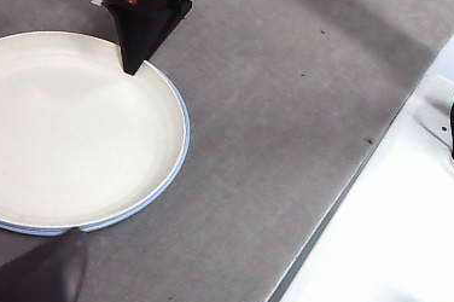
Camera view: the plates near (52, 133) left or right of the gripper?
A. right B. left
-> B.
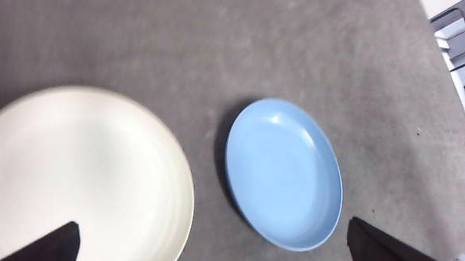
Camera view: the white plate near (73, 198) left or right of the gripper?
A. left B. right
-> A.
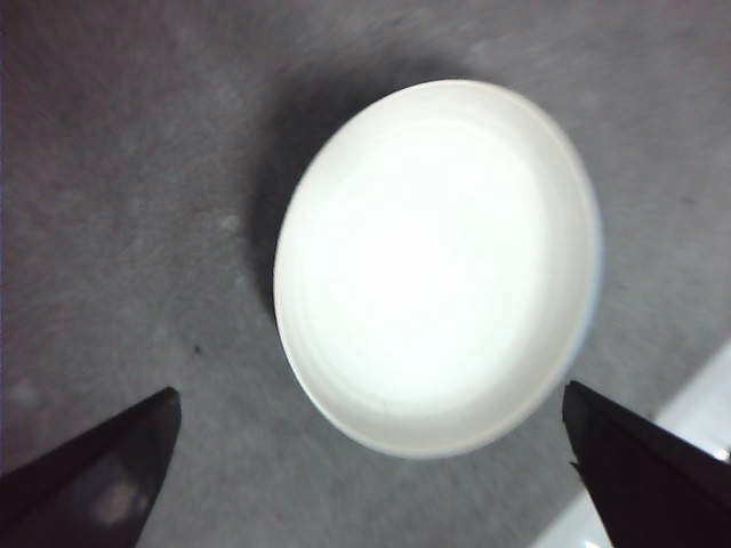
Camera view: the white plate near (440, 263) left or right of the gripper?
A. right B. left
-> A.
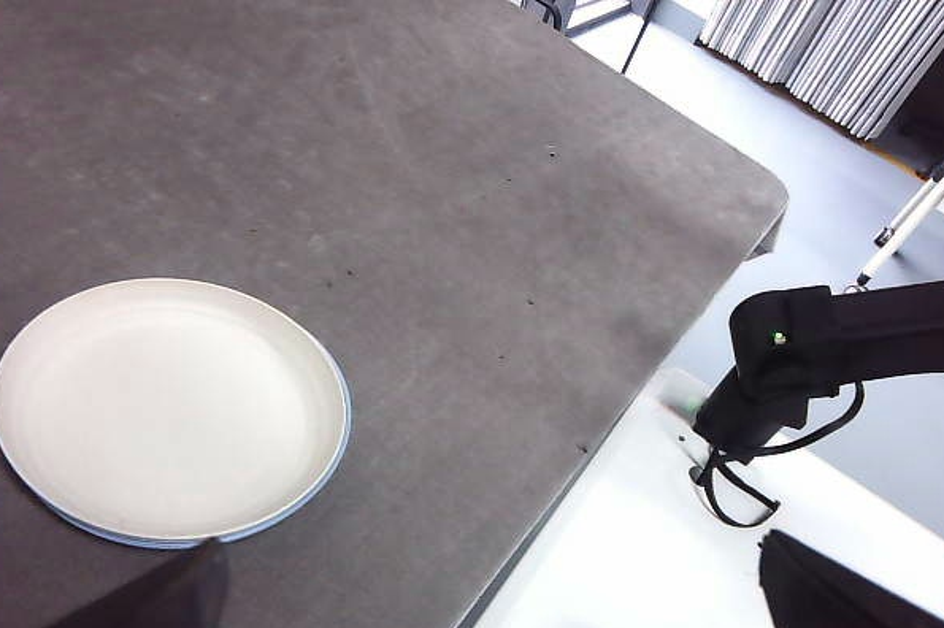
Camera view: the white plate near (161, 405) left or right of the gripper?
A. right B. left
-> B.
